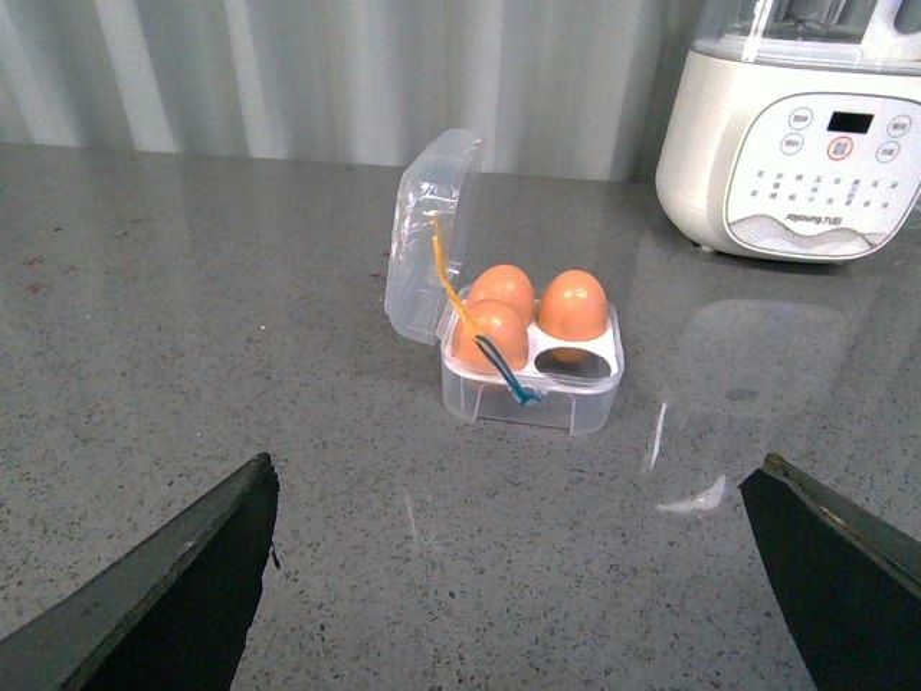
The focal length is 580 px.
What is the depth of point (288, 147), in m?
0.747
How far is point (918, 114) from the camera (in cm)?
42.5
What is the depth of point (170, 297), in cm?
41.9
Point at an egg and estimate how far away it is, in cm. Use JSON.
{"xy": [507, 284], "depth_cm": 33.1}
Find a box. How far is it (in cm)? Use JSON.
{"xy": [577, 392], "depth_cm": 29.2}
